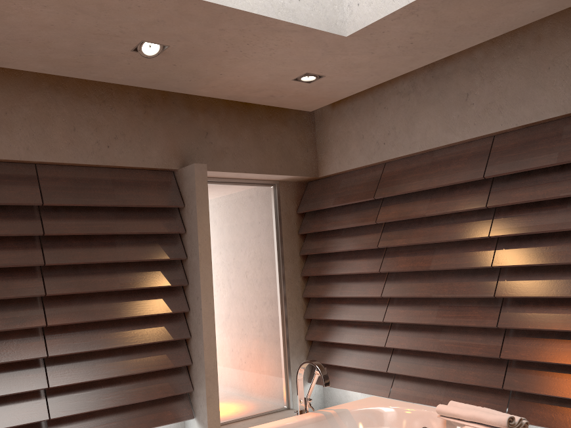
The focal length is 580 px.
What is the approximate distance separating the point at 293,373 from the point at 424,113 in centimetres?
247

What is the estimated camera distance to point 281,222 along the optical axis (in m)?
5.17

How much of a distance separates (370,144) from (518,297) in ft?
5.62

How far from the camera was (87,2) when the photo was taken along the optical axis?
107 inches

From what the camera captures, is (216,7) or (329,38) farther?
(329,38)

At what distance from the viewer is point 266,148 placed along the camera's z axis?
485cm

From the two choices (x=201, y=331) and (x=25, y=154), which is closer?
(x=25, y=154)

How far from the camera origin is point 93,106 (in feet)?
13.2

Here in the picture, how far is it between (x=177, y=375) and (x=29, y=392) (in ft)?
3.24

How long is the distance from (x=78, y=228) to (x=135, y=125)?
0.87 meters

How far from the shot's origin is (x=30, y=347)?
140 inches

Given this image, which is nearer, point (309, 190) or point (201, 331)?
point (201, 331)

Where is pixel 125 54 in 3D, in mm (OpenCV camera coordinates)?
(-920, -919, 3373)

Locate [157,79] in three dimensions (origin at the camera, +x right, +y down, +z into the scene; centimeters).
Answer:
(-84, -88, 384)

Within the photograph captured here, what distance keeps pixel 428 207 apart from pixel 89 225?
7.61 feet

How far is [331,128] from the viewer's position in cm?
502

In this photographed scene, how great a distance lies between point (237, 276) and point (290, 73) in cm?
182

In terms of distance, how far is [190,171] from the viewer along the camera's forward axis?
4.20 m

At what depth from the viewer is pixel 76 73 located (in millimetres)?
3641

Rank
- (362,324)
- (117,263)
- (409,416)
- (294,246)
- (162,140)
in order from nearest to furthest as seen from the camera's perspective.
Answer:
(409,416) < (117,263) < (162,140) < (362,324) < (294,246)

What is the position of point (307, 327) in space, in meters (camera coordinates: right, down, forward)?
(0.20, 1.02, 5.21)

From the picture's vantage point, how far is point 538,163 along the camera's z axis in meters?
3.43

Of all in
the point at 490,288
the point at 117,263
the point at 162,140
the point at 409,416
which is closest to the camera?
the point at 409,416
